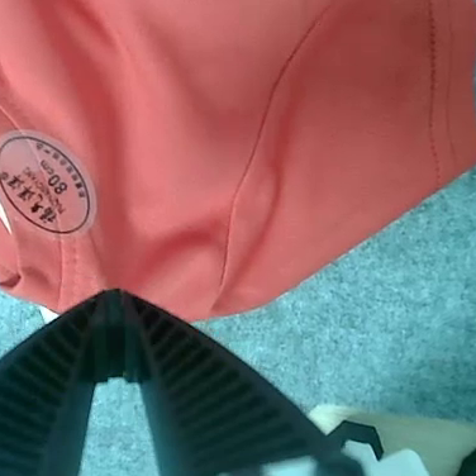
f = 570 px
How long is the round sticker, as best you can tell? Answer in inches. Somewhere around 1.4 inches.
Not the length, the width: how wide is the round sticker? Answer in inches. About 0.9 inches.
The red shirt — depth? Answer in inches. About 7.1 inches from the camera.
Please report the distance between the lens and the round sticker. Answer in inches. Roughly 6.7 inches.
